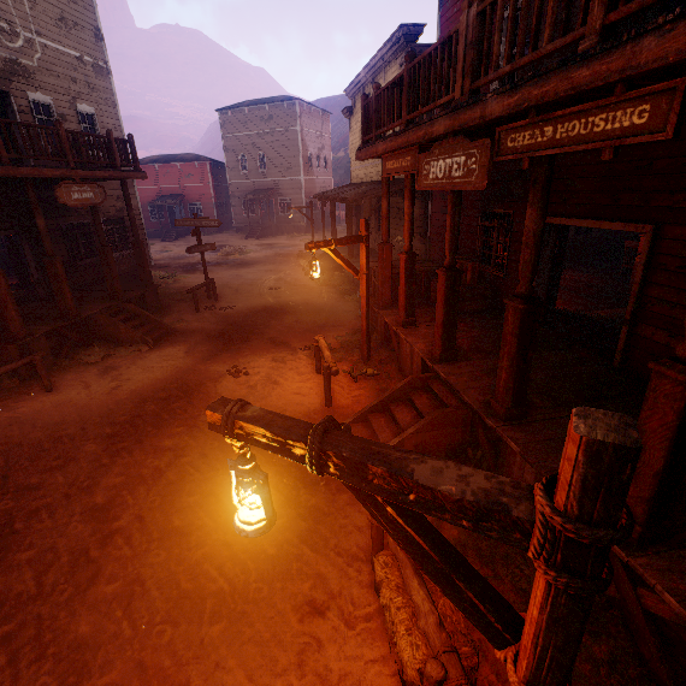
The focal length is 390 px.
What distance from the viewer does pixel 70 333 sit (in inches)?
413

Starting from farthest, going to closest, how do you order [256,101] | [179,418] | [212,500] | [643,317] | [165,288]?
[256,101] > [165,288] > [179,418] > [643,317] > [212,500]

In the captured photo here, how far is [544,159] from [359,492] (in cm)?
415

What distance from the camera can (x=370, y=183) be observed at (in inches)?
704

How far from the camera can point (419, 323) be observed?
9.20 meters

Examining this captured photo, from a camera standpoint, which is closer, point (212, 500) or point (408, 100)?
point (212, 500)

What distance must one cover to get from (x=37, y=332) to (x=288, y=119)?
31177 millimetres

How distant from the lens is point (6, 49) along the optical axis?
11382mm

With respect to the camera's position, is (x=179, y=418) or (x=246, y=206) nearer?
(x=179, y=418)

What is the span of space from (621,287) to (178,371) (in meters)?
12.6

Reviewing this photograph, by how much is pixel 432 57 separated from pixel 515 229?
4.64 m

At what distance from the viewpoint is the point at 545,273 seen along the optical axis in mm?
8372

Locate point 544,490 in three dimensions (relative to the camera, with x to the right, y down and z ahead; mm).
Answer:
(619, 455, 1207)

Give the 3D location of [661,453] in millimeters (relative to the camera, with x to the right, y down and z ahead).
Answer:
(2544, 883, 3175)

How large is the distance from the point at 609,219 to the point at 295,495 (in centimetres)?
676

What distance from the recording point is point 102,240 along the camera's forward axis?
11795mm

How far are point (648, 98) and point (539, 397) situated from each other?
13.8 feet

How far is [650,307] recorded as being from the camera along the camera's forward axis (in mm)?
6084

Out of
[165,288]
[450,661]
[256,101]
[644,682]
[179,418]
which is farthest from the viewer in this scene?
[256,101]

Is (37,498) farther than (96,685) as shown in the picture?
Yes

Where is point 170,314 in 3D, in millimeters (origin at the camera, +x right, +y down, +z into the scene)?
(-6393, -1043, 13981)

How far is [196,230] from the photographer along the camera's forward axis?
14.8 m

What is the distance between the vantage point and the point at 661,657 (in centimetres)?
333
